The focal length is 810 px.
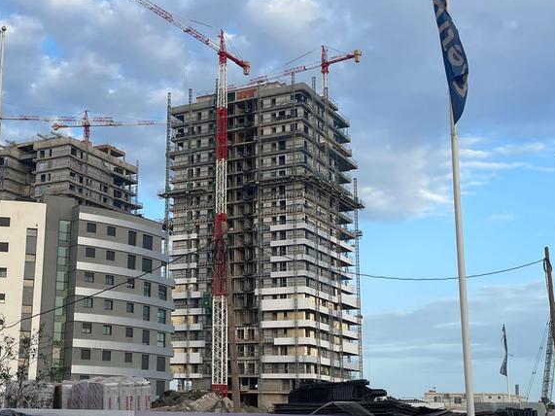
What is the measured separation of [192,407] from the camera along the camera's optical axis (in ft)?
90.2

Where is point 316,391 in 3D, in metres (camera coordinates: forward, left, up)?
(28.11, -1.28, -6.30)

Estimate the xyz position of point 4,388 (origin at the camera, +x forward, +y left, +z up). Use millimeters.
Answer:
(49671, 17436, -11594)

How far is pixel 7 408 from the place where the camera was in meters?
21.9

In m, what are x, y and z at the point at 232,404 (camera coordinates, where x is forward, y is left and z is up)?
(29.79, 1.68, -7.28)

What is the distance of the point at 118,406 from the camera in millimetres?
30119

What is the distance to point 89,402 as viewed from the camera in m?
30.4

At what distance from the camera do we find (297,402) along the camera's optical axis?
2551cm

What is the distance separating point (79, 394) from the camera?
30176 mm

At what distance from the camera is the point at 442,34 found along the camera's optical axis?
1896cm

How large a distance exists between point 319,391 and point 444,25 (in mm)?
13932

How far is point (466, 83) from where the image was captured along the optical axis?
61.8 ft

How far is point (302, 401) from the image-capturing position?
90.6 feet
